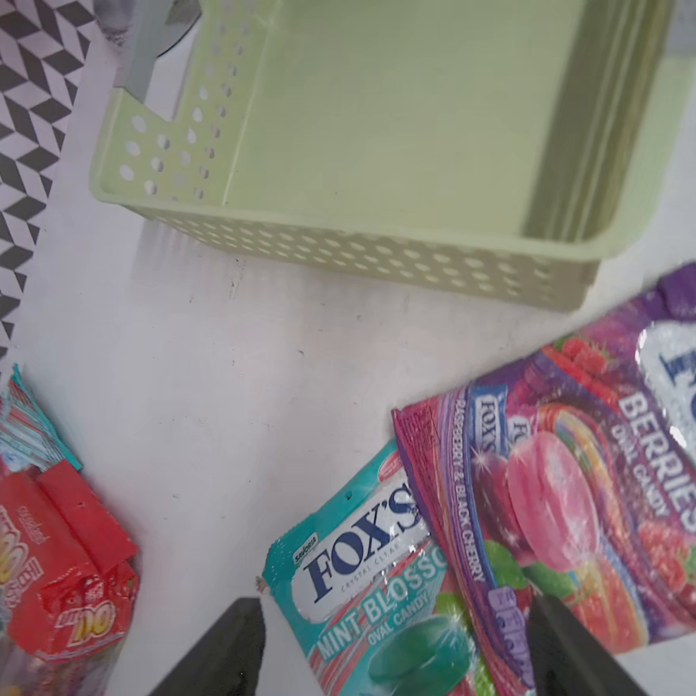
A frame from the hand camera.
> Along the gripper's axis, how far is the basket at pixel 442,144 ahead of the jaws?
The forward offset of the basket at pixel 442,144 from the gripper's fingertips along the gripper's pointing direction is 21.3 cm.
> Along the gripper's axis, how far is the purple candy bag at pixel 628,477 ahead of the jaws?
The forward offset of the purple candy bag at pixel 628,477 from the gripper's fingertips along the gripper's pointing direction is 6.6 cm.
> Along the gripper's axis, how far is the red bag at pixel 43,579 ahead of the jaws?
The forward offset of the red bag at pixel 43,579 from the gripper's fingertips along the gripper's pointing direction is 10.8 cm.
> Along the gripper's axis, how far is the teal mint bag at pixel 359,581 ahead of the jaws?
The forward offset of the teal mint bag at pixel 359,581 from the gripper's fingertips along the gripper's pointing direction is 9.0 cm.
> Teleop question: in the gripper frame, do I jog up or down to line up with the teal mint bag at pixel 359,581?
In the tool frame, pointing straight at the teal mint bag at pixel 359,581 requires the gripper to move down.
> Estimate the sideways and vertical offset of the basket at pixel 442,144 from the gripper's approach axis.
In the end effector's frame, pointing the fingers straight at the basket at pixel 442,144 calls for a shift of 4.4 cm right and 9.6 cm up.
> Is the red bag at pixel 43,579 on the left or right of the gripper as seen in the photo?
With respect to the fingers, the red bag at pixel 43,579 is located on the left.
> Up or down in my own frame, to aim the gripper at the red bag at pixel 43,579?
To aim directly at the red bag at pixel 43,579, the end effector must shift, in its own frame, down.
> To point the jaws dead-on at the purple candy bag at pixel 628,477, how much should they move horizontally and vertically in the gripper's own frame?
To center the purple candy bag at pixel 628,477 on the tool axis, the gripper moves 10.6 cm right and 2.1 cm down.
